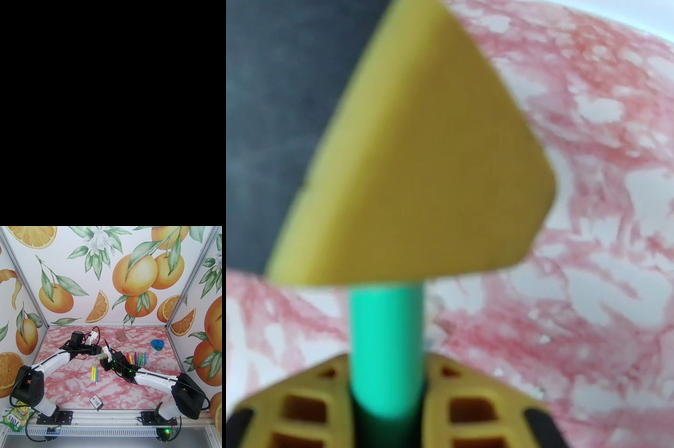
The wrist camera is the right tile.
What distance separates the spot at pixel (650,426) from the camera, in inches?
The depth is 7.4 inches.
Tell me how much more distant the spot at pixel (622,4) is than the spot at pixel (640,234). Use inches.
Depth difference is 4.9 inches.
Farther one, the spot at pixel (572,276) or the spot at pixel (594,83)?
The spot at pixel (594,83) is further away.
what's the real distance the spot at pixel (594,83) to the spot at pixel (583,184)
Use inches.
Roughly 5.0 inches in a straight line.
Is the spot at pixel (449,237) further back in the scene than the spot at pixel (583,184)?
No
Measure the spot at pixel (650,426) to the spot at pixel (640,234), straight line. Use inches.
~5.7 inches
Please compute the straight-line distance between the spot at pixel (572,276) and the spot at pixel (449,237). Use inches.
About 9.1 inches apart.
